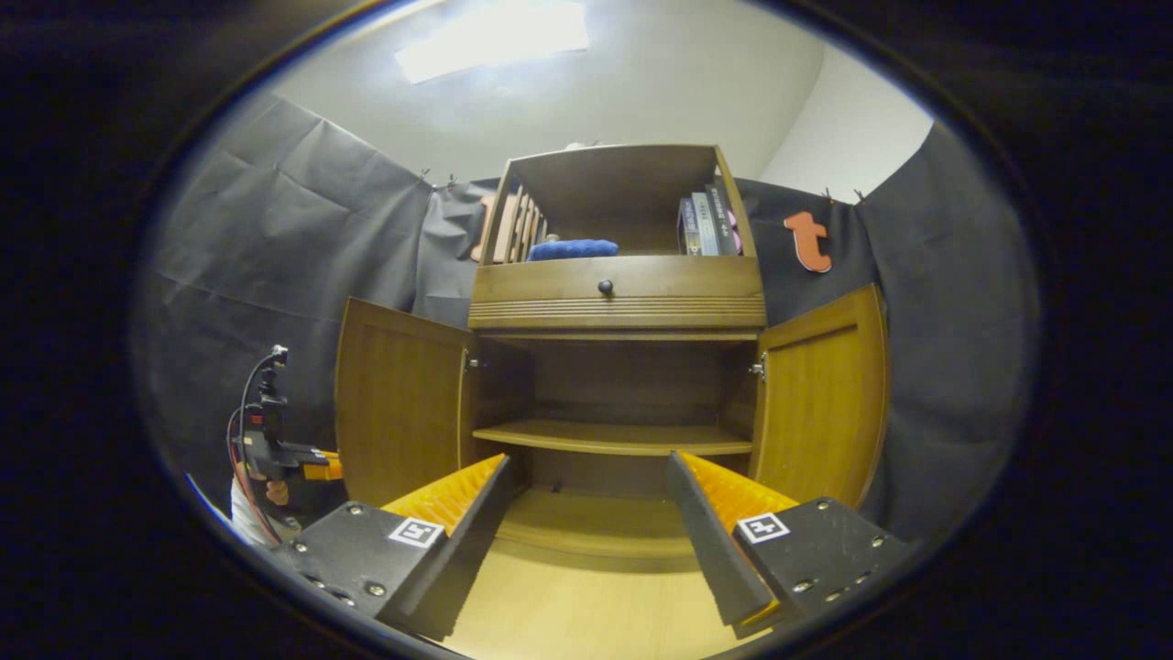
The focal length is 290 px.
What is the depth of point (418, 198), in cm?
90.3
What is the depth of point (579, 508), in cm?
68.7
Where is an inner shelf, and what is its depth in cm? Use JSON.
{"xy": [609, 437], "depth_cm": 58.0}
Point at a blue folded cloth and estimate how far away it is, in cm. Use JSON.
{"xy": [573, 248], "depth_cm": 57.4}
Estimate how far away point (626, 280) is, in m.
0.51
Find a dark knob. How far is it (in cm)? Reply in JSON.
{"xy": [605, 287], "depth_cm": 49.8}
